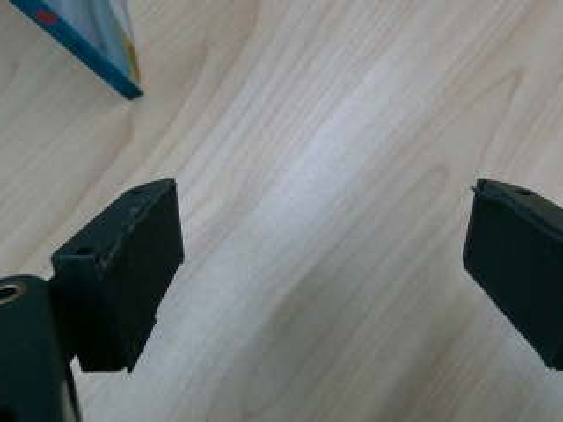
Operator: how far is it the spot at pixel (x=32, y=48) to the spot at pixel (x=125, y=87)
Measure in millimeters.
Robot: 92mm
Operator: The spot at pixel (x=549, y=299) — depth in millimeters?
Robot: 72mm
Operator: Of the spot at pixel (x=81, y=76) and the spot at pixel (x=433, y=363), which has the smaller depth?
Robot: the spot at pixel (x=433, y=363)
